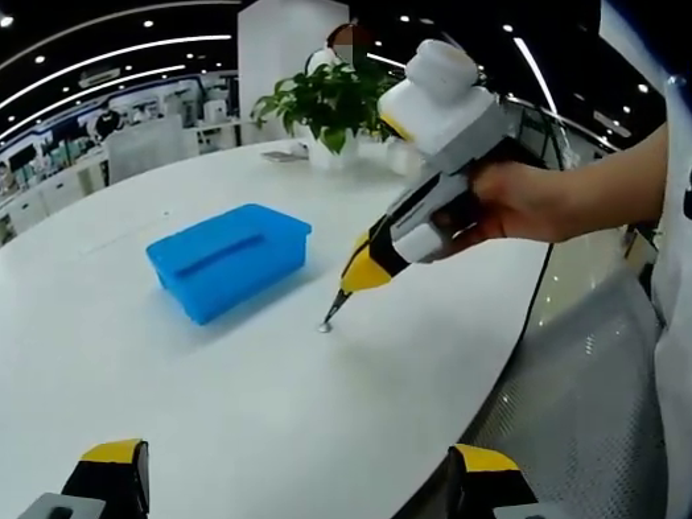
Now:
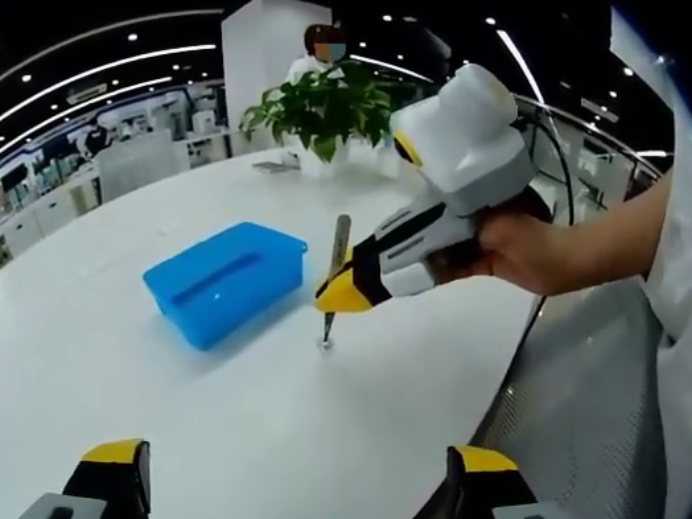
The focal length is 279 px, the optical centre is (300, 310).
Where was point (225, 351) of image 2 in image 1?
[226, 327]
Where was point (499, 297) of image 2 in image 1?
[500, 293]
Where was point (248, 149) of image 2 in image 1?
[258, 139]
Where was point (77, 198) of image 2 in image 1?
[84, 180]
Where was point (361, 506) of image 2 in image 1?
[351, 489]
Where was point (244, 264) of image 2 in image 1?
[248, 245]
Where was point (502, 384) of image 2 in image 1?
[501, 374]
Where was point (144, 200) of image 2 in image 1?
[152, 182]
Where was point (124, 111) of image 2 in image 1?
[136, 97]
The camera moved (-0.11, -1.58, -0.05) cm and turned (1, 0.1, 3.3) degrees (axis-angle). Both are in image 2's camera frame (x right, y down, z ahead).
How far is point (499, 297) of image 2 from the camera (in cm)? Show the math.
In image 1: (500, 293)
Lens distortion: too large to triangulate
Estimated depth ~ 31.5 cm
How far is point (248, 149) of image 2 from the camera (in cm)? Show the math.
In image 1: (258, 139)
Lens distortion: too large to triangulate
Estimated depth ~ 300.8 cm
